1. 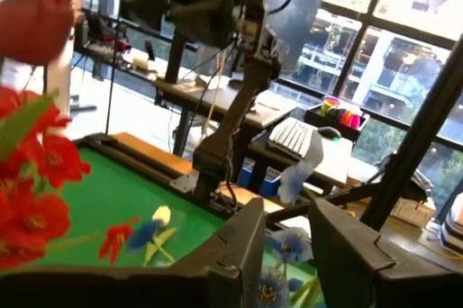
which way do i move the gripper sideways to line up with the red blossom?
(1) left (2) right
(1) left

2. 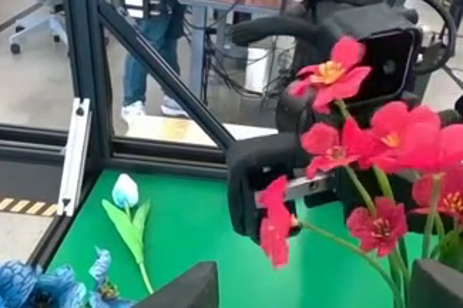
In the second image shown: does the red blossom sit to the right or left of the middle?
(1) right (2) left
(1) right

